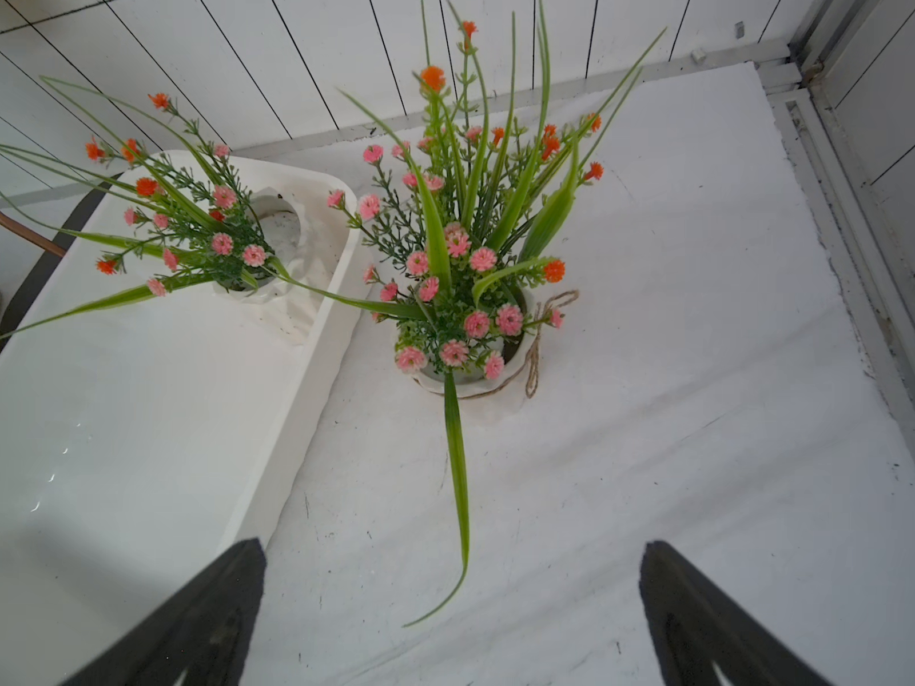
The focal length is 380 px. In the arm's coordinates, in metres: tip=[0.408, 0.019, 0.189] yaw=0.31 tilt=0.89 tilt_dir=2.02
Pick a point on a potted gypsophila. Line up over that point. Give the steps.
Potted gypsophila: at (463, 234)
Going straight down, the gripper lands at: (496, 538)
Offset right in the picture: about 0.000 m
Offset up in the picture: about 0.108 m
Picture right, in the arm's axes = (cos(yaw), sin(yaw)) = (cos(0.31), sin(0.31)) = (0.952, 0.305)
Picture up, in the arm's axes = (-sin(yaw), cos(yaw)) = (-0.305, 0.952)
Move = offset right * picture right + offset up * picture up = 0.000 * (0.952, 0.305) + 0.108 * (-0.305, 0.952) = (-0.033, 0.103) m
New position = tip + move = (0.408, 0.019) + (-0.033, 0.103) = (0.375, 0.122) m
Length of the move = sqrt((-0.033)^2 + 0.103^2) = 0.108 m
Lined up before the move (within 0.02 m)? 0.108 >= 0.02, so no
